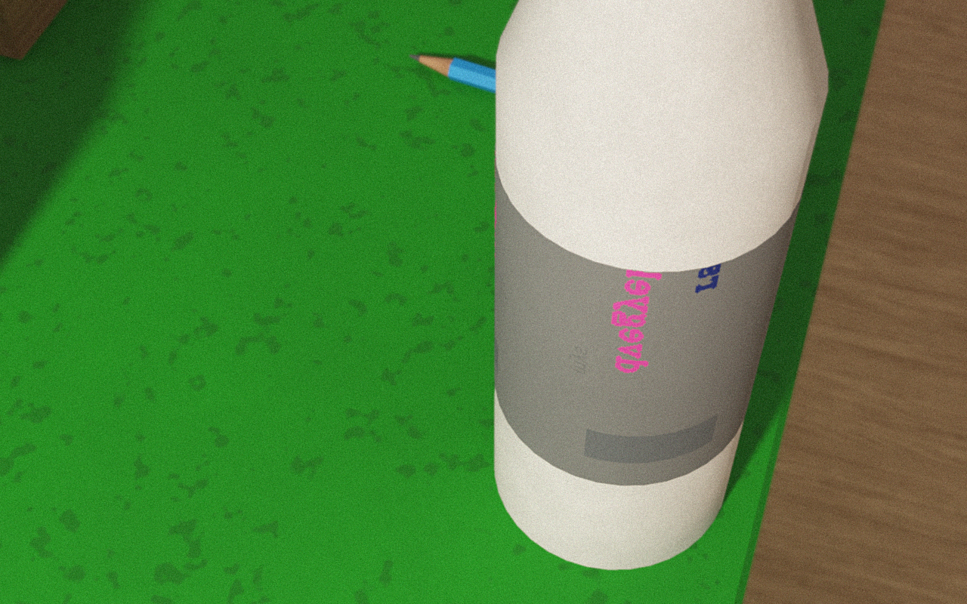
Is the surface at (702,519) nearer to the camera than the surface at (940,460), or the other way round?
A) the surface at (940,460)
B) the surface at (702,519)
B
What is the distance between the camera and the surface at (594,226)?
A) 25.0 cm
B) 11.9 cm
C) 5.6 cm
A
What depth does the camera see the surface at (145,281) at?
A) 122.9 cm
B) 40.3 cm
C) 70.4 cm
B
